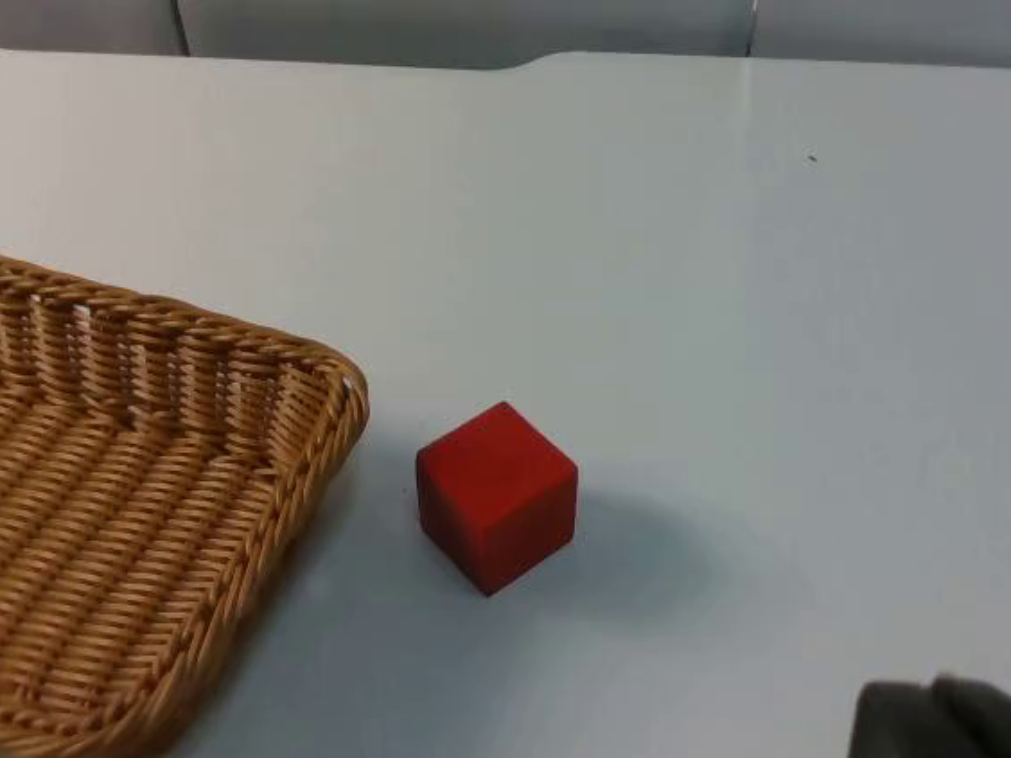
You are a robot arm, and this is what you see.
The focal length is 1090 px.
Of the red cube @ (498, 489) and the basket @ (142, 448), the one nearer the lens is the red cube.
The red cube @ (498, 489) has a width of 0.069 m.
